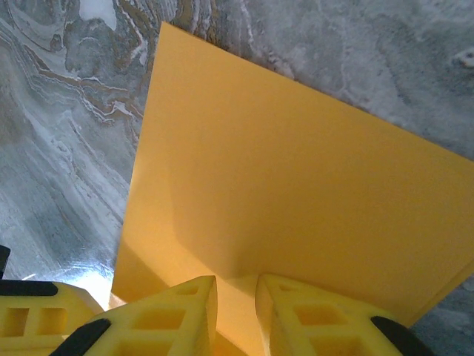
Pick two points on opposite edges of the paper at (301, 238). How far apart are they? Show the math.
True span ≈ 10.1 cm
Opposite edges: (135, 164), (439, 300)
Apparent span = √((439 − 135)² + (300 − 164)²) = 333 px
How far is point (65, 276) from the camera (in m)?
0.18
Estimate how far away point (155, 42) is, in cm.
9.1
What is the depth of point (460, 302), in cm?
6.3
